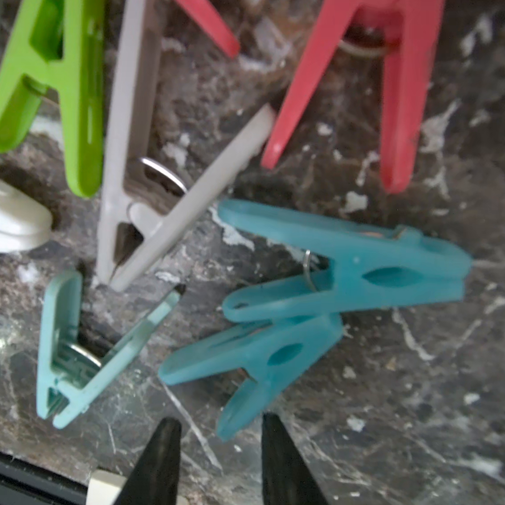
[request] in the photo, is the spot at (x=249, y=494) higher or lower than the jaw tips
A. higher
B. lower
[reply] B
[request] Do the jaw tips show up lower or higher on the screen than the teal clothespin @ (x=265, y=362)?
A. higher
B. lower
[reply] B
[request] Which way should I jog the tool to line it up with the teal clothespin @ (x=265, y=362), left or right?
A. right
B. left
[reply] A
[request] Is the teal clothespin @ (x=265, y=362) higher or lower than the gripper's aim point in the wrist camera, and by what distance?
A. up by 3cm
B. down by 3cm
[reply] A
